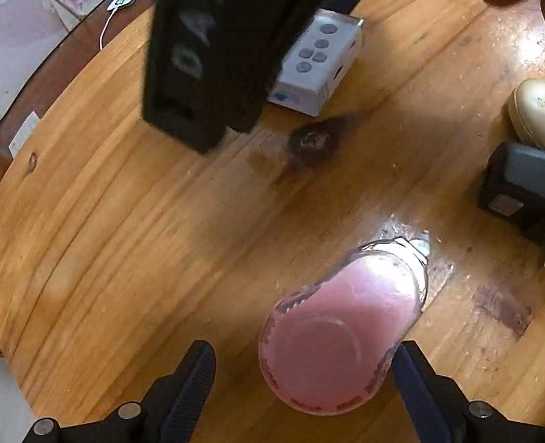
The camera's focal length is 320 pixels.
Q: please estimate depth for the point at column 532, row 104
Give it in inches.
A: 4.1in.
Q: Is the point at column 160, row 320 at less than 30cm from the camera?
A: Yes.
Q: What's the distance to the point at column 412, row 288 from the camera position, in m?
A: 0.101m.
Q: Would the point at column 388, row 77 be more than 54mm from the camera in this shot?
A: Yes.
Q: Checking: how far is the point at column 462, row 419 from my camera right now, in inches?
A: 2.3in.
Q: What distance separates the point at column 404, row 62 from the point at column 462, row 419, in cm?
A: 14.8cm.
